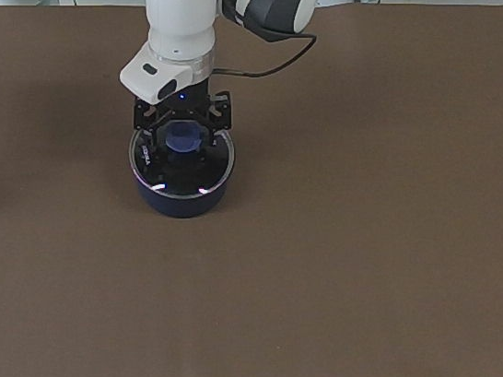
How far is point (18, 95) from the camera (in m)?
1.097
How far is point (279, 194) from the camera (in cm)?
97.5
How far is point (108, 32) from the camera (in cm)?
120.0
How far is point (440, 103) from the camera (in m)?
1.086
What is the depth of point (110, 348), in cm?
82.3
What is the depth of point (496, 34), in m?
1.204
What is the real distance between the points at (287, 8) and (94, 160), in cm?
49.0
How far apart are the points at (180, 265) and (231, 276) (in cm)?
8.3
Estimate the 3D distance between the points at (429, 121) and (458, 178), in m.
0.124
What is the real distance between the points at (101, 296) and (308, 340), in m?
0.315
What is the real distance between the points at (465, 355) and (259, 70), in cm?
59.3
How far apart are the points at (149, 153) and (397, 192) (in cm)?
43.6
